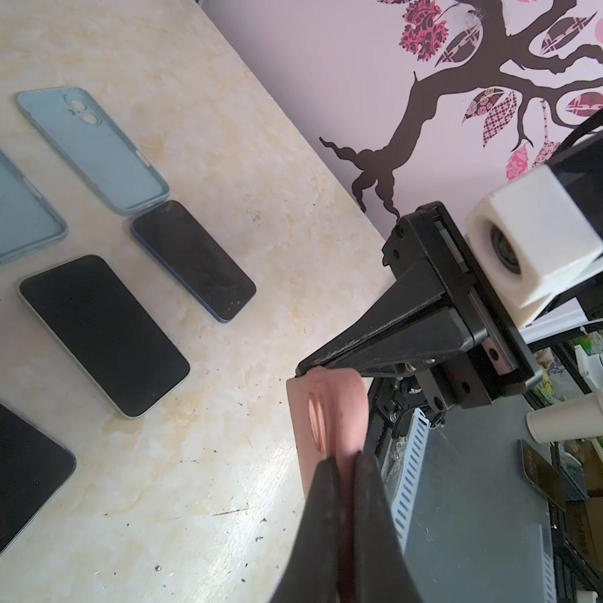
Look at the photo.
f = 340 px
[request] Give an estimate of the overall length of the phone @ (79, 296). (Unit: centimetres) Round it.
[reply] 14 cm
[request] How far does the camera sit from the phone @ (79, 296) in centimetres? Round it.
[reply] 31 cm
